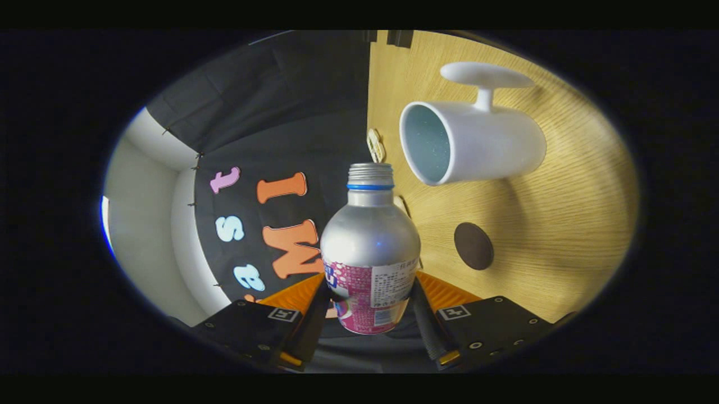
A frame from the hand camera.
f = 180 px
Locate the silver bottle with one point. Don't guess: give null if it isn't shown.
(369, 247)
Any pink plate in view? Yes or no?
No.
